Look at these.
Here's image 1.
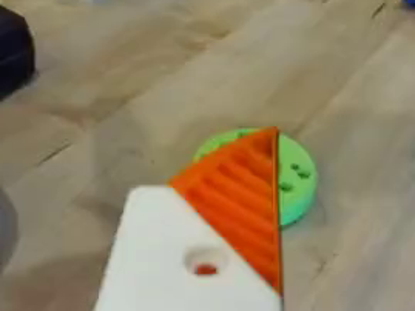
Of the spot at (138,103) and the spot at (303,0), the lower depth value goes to the spot at (138,103).
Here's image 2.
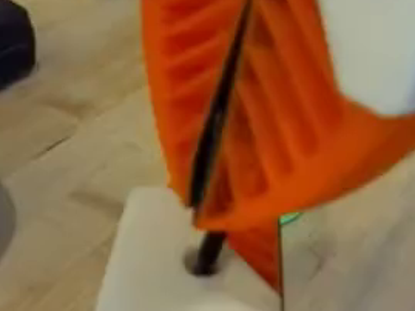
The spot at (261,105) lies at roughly 13 centimetres from the camera.
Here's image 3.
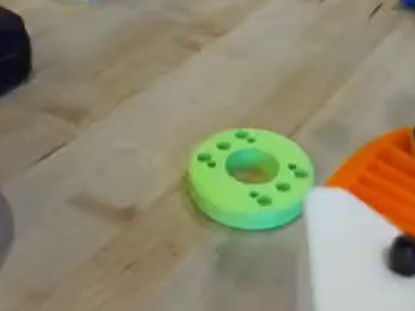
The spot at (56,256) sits 36 centimetres from the camera.
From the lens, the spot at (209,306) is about 33 centimetres away.
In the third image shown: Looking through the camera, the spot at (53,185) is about 40 centimetres away.
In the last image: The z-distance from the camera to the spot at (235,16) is 60 centimetres.
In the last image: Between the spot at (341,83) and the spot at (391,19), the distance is 16 centimetres.
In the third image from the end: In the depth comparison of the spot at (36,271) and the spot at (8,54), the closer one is the spot at (36,271).
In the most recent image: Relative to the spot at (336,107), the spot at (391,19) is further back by 13 centimetres.
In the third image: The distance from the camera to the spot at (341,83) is 51 centimetres.
